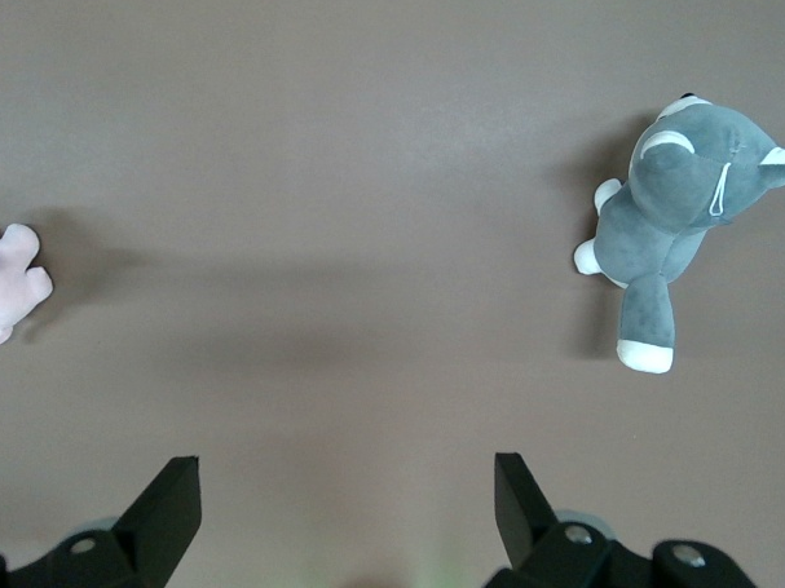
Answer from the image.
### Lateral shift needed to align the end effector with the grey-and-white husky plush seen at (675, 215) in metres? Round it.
right by 0.29 m

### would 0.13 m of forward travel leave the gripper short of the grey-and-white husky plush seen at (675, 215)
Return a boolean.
true

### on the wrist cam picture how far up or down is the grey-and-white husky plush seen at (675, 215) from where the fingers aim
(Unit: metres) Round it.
up by 0.08 m

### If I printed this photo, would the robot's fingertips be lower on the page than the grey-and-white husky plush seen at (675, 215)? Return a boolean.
true

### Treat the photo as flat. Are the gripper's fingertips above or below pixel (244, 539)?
above

